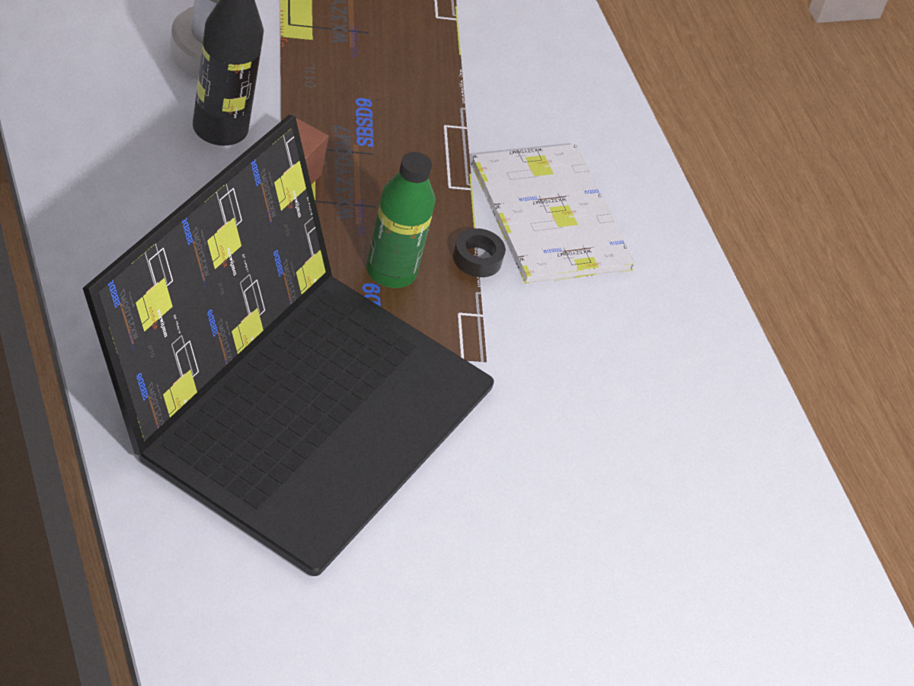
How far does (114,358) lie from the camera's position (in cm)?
194.0

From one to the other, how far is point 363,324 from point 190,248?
23.1cm

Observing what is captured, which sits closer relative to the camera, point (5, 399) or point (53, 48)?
point (5, 399)

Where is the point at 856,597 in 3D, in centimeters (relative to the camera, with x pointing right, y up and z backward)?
(37.8, -24.0, -206.1)

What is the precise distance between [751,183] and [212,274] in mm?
1563

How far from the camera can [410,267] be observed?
7.196 feet

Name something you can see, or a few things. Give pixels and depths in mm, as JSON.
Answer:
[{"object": "bottle", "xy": [402, 223], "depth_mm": 2141}, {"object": "book", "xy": [551, 213], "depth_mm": 2309}]

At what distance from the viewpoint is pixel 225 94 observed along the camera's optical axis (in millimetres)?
2248

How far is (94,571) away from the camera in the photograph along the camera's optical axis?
2723 millimetres

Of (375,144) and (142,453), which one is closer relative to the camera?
(142,453)

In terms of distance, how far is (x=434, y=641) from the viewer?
1941 mm

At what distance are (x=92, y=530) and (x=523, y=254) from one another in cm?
80.1

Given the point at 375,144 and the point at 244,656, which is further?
the point at 375,144

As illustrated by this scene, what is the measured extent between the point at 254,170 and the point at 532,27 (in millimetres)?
586

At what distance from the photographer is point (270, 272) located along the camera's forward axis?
2.10 m

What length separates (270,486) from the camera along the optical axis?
200.1 centimetres

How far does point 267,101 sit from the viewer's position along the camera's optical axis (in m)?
2.36

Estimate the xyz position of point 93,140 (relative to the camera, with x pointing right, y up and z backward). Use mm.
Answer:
(-379, 211, -2272)
